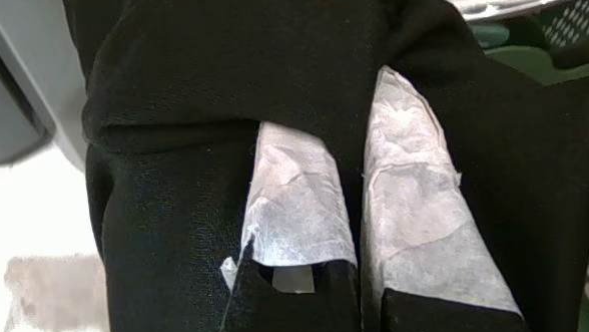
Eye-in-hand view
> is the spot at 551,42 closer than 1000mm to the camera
yep
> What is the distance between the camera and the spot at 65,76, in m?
0.569m
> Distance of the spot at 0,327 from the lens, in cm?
70.7cm
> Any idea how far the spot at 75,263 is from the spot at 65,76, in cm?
25.4cm
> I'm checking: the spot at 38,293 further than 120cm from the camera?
nope
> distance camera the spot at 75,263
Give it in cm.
73.7cm
